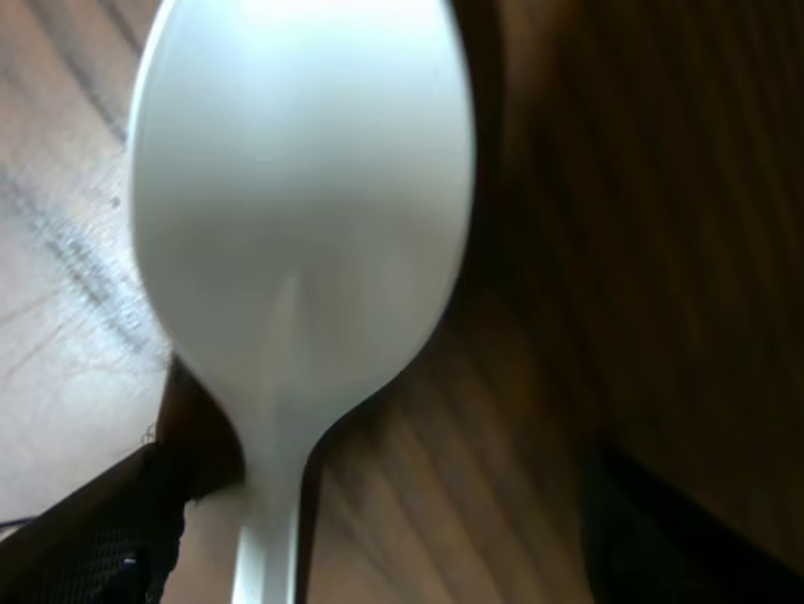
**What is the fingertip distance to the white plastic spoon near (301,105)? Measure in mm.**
57

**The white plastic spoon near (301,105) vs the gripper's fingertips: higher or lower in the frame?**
higher

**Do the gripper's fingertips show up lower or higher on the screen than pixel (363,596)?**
higher

